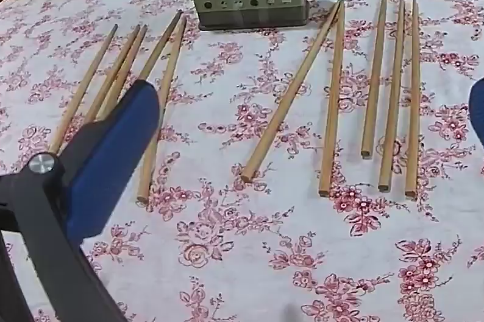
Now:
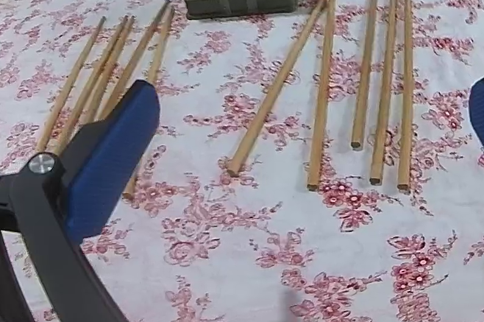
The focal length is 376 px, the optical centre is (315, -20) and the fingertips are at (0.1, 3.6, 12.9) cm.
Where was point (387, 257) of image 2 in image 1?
[394, 260]
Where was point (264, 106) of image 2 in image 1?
[276, 116]
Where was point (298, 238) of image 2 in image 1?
[310, 242]
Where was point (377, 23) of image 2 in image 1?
[385, 38]
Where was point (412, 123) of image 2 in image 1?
[419, 134]
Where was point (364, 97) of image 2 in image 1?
[373, 108]
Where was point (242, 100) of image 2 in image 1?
[255, 110]
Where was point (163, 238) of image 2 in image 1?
[177, 241]
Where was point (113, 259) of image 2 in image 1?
[126, 261]
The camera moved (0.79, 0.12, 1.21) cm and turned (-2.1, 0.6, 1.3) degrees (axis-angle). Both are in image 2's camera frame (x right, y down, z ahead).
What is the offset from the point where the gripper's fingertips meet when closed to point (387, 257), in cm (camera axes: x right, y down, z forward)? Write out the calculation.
Same point in image 1: (394, 260)
Lens distortion: too large to triangulate
Depth: about 15.7 cm
Right of the camera: about 3.8 cm
Down from the camera: about 14.8 cm
Offset = (right, down, depth) - fingertips = (3.8, 14.8, 15.7) - (0.1, 3.6, 12.9) = (3.7, 11.2, 2.8) cm
Between the fingers? no
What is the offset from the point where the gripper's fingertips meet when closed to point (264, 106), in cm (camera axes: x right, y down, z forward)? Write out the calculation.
Same point in image 1: (276, 116)
Lens distortion: too large to triangulate
Depth: about 26.6 cm
Right of the camera: about -3.8 cm
Down from the camera: about 9.4 cm
Offset = (right, down, depth) - fingertips = (-3.8, 9.4, 26.6) - (0.1, 3.6, 12.9) = (-3.9, 5.8, 13.7) cm
Between the fingers? no
